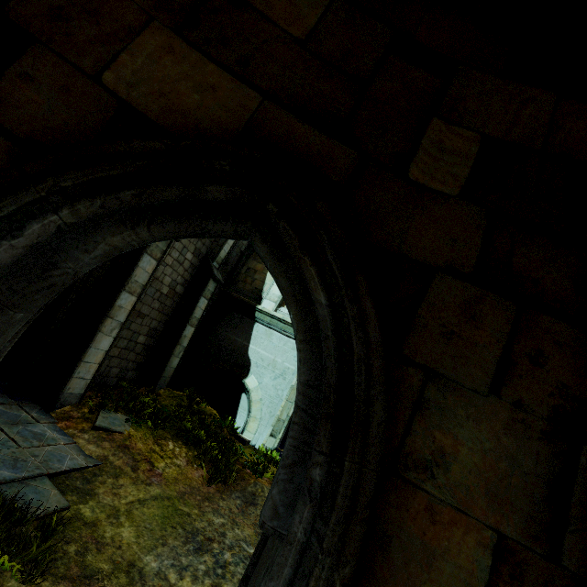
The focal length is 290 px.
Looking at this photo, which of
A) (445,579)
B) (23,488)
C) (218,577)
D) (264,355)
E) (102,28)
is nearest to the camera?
(445,579)

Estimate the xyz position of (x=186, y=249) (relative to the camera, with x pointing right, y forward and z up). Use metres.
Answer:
(-3.80, 10.44, 1.58)

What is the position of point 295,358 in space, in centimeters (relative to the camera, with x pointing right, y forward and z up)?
(9, 1177, -259)

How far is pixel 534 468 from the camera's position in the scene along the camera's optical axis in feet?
3.30

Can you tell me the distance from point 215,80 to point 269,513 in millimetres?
1826

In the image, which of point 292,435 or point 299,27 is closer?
point 292,435

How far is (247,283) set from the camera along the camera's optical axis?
1370 cm

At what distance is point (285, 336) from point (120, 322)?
619 centimetres

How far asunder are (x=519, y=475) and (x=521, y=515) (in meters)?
0.12

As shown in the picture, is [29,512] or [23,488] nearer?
[29,512]

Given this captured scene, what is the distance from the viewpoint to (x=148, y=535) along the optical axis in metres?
4.91

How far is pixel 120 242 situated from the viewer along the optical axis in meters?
1.27

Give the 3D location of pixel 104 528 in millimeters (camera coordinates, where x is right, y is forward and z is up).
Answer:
(-2969, 4602, -3688)

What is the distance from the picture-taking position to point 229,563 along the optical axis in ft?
16.6

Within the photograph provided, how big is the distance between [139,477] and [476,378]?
7240 millimetres

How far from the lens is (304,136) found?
137cm

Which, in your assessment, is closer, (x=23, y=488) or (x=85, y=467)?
(x=23, y=488)

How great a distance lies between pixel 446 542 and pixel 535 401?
577 millimetres

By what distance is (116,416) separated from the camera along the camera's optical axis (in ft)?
23.9

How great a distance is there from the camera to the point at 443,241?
128cm

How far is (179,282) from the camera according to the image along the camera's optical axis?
1061 cm

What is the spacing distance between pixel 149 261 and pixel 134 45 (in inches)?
302

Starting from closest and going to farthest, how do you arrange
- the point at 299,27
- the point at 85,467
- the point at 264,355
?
the point at 299,27 → the point at 85,467 → the point at 264,355
